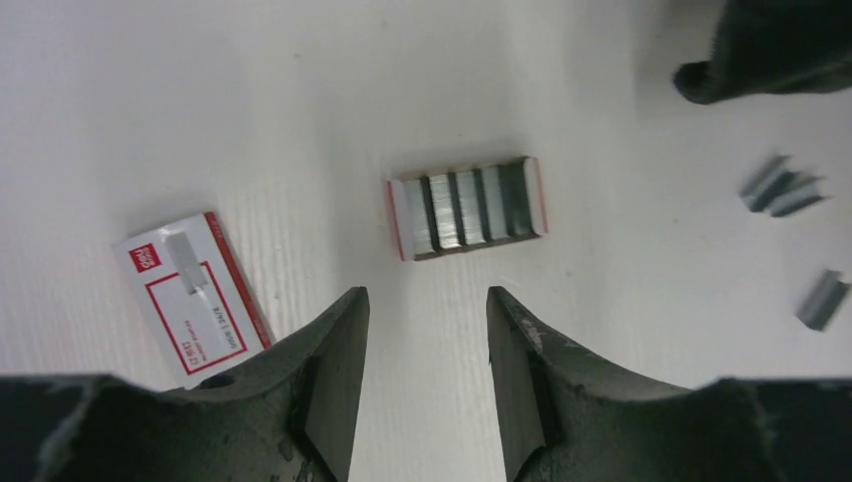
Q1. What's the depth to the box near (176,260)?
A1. Around 180 millimetres.

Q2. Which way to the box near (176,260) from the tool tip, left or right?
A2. Left.

